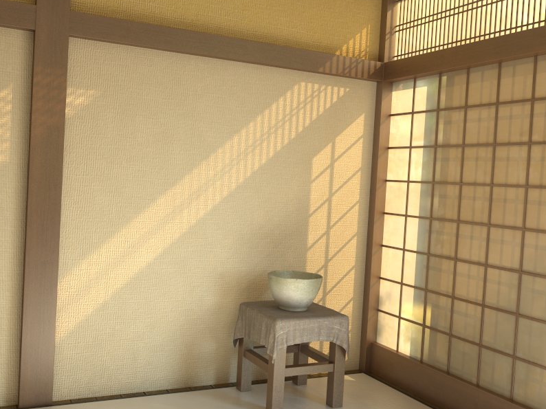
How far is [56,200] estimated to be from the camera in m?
3.58

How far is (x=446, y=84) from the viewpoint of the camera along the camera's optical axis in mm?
4185

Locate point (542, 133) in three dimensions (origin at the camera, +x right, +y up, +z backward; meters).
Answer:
(1.52, 0.40, -3.51)

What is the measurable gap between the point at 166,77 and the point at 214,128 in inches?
18.3

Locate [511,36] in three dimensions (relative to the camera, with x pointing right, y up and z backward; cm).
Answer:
(139, 98, -361)

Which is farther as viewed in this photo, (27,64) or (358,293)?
(358,293)

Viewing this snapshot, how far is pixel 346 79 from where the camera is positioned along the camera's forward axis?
15.0 ft

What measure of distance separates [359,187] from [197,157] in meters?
1.34

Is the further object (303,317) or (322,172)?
(322,172)

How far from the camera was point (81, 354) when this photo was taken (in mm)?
3779

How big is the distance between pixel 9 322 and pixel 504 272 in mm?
2969

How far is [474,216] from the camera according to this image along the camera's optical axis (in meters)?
3.94

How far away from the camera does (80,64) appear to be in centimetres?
366

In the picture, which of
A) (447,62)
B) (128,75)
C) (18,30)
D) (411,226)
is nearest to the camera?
(18,30)

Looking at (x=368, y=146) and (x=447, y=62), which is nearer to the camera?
(x=447, y=62)

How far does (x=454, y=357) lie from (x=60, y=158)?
2.80 meters

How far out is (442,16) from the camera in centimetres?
424

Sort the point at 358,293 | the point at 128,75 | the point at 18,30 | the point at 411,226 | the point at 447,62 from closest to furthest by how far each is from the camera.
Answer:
the point at 18,30
the point at 128,75
the point at 447,62
the point at 411,226
the point at 358,293

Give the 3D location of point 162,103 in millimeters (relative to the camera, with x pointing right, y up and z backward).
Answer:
(-716, 655, -3921)

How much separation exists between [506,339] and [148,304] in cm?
222

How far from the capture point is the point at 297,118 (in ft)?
14.4

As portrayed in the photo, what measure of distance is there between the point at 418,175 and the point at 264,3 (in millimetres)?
1626

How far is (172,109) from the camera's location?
13.0 ft
